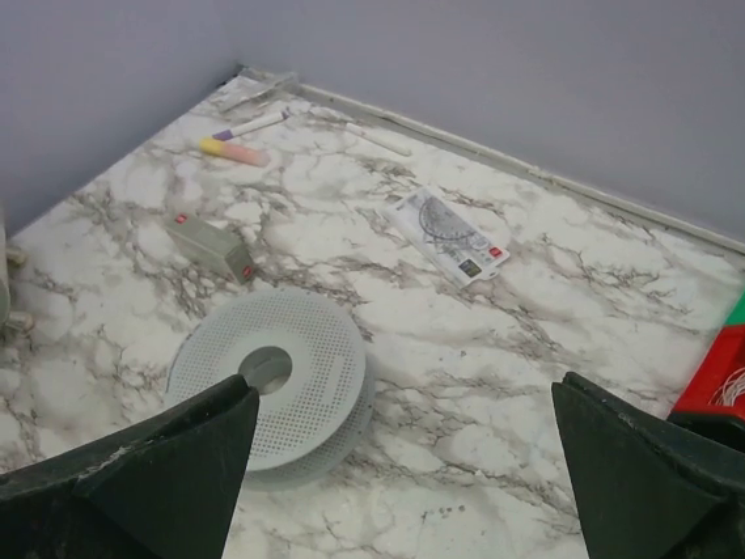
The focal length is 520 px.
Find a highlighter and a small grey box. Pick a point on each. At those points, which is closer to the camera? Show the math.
Highlighter: at (214, 147), depth ~ 79.2 cm
Small grey box: at (207, 245), depth ~ 61.7 cm
Compare the depths: 61.7 < 79.2
Answer: small grey box
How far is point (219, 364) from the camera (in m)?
0.509
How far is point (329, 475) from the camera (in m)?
0.507
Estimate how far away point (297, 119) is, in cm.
83.9
